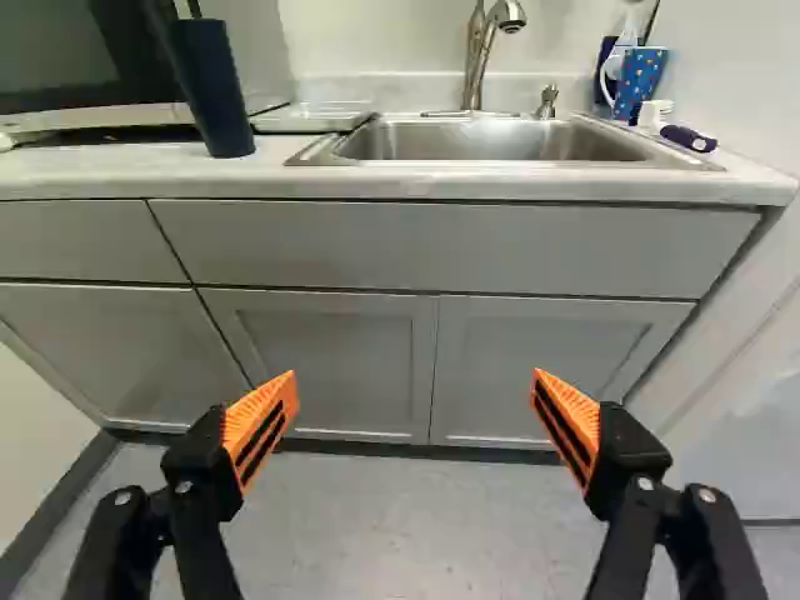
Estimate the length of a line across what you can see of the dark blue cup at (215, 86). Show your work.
True size ≈ 7.7 cm
Opposite edges: (185, 94), (238, 81)
Apparent size = sqrt((238 - 185)^2 + (94 - 81)^2) = 55 px
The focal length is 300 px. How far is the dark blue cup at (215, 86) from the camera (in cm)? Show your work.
Distance from the camera = focal length * true size / apparent size = 300 * 7.7 / 55 = 42.0 cm
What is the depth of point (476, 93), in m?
0.749
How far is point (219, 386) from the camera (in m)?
0.732
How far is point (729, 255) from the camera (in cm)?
46.1
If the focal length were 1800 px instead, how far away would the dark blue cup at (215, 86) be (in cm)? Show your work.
Distance from the camera = focal length * true size / apparent size = 1800 * 7.7 / 55 = 252.0 cm
